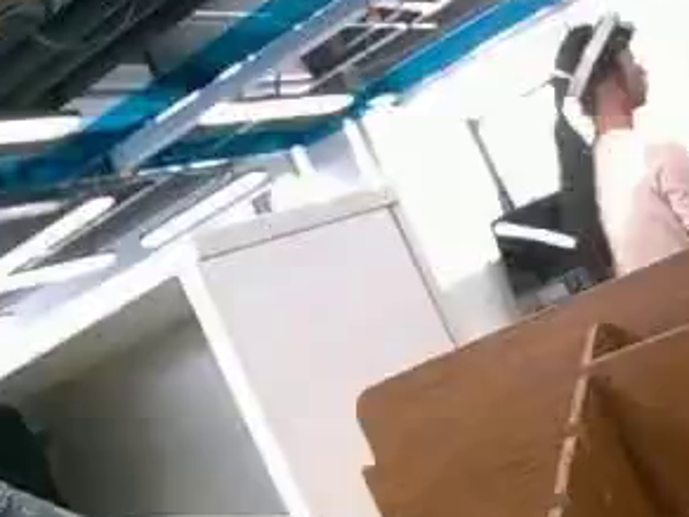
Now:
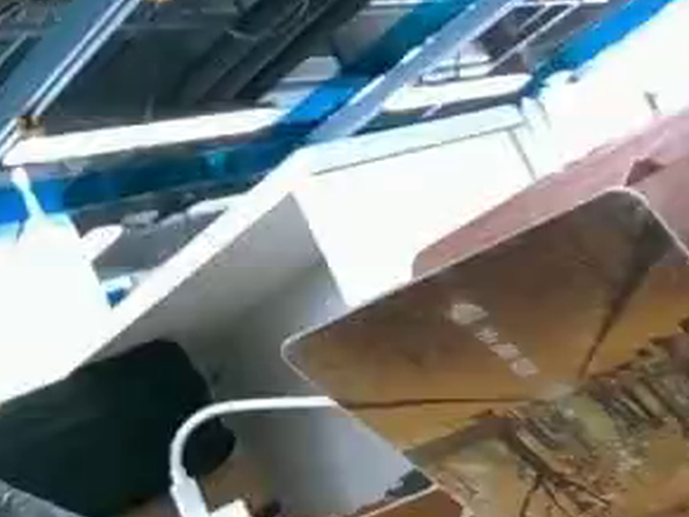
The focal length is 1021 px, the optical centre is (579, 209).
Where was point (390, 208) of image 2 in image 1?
[281, 295]
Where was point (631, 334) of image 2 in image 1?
out of view
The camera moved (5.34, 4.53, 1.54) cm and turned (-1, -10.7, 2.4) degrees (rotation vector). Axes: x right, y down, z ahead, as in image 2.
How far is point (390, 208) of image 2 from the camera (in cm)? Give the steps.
Same point in image 1: (281, 295)
Lens distortion: small
Without the rotation = (281, 295) rotated by (1, 10.7, -2.4) degrees = (483, 282)
Shift in x = 483 - 390 = 93 px
Pixels from centre = 483 - 579 = -96 px
Depth = (focal length * move right - pixels from centre * move ahead) / shift = (1021 * 5.34 - (-96) * 1.54) / 93 = (5452.14 - (-147.84)) / 93 = 5599.98 / 93 = 60.2 cm
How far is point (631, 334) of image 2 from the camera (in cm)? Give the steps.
Same point in image 1: out of view, so can't triangulate
Depth by eye: about 12.4 cm
